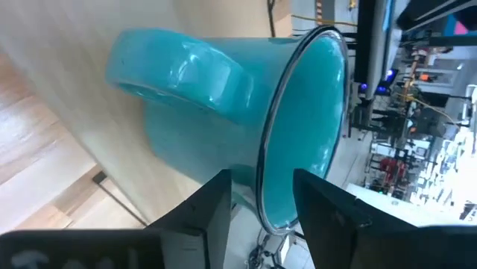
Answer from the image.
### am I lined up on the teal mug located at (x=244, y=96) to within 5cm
Yes.

